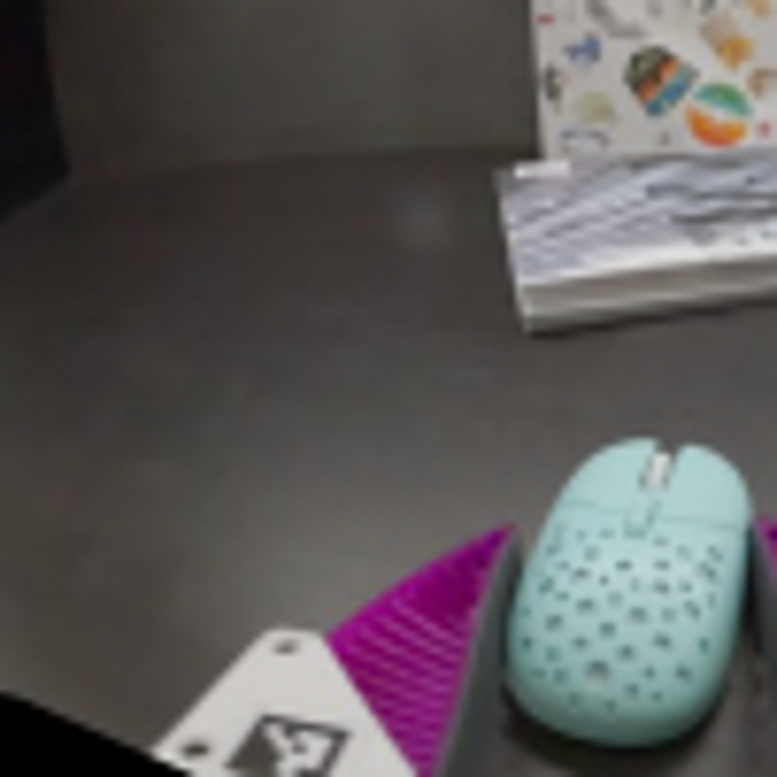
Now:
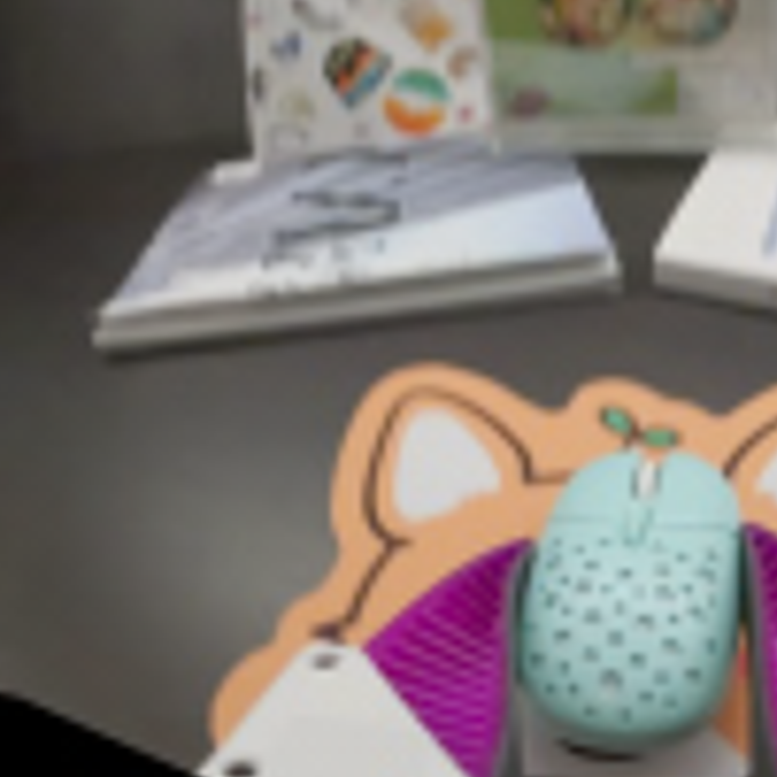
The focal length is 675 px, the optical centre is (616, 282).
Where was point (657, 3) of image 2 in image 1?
out of view
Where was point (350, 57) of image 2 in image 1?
[653, 66]
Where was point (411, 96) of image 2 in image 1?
[713, 108]
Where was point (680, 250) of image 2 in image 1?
out of view
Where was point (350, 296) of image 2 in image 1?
out of view
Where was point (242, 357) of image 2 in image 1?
[738, 322]
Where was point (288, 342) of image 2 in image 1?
[776, 307]
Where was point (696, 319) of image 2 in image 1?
out of view
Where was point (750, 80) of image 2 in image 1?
out of view
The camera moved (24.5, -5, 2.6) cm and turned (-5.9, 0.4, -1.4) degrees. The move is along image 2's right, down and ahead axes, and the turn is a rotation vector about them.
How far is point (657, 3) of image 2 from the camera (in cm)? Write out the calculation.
Match in image 1: out of view, so can't triangulate
Estimated depth ~ 42.4 cm
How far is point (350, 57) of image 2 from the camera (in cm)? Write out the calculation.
Match in image 1: (653, 66)
Lens distortion: too large to triangulate
Estimated depth ~ 49.0 cm
